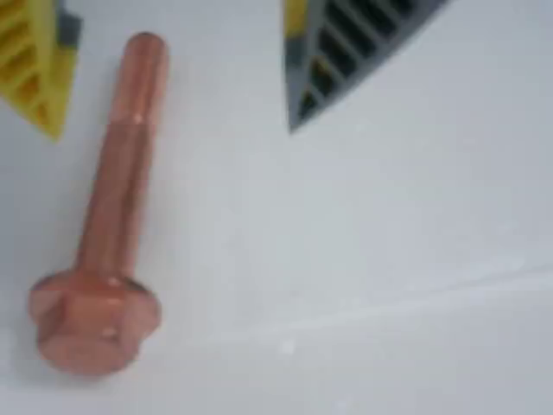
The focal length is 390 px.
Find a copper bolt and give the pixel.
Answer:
[109, 224]

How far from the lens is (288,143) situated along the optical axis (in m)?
0.158

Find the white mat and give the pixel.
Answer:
(390, 258)

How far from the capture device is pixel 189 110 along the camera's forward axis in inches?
6.13
